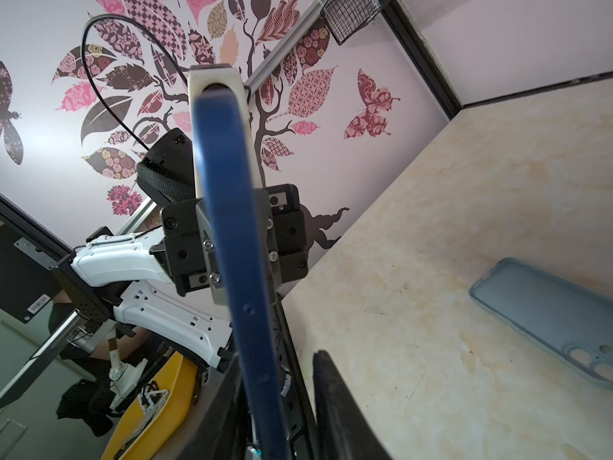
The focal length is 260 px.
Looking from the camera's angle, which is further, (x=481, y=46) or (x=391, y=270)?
(x=481, y=46)

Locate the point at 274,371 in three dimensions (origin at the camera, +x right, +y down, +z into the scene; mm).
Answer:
(-9, 35, 70)

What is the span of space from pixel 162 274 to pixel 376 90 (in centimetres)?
70.5

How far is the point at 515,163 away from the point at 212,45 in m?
0.69

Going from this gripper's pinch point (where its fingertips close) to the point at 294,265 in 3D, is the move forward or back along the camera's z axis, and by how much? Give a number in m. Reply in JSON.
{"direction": "forward", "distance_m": 0.100}

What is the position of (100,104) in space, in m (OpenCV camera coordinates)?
(-0.507, -0.290, 0.572)

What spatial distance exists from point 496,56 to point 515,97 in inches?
3.78

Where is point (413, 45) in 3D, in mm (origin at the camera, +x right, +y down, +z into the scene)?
(286, -468, 712)

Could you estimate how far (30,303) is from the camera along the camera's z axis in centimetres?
65.5

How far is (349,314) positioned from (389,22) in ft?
2.32

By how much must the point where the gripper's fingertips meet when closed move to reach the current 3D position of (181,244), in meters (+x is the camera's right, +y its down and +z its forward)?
(-0.078, -0.036, 0.080)

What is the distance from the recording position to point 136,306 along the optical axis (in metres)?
0.42

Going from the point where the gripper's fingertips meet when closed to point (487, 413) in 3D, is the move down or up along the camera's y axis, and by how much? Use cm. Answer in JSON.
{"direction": "down", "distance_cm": 12.6}

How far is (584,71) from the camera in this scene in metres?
0.52

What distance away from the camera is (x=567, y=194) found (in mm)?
385

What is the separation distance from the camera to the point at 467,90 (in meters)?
0.73

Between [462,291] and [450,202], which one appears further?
[450,202]

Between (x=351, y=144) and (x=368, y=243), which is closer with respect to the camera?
(x=368, y=243)

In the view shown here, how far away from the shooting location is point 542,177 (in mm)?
430

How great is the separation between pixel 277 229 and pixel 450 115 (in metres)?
0.80

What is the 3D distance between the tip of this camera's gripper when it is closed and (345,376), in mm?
383

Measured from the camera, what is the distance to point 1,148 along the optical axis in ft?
1.77

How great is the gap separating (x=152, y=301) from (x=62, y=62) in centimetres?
58.2

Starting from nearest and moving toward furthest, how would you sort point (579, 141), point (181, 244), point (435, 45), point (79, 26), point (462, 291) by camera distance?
point (181, 244) < point (462, 291) < point (579, 141) < point (79, 26) < point (435, 45)

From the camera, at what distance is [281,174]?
2.388ft

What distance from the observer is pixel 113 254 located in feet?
1.20

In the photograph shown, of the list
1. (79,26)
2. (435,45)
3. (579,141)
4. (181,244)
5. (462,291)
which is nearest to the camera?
(181,244)
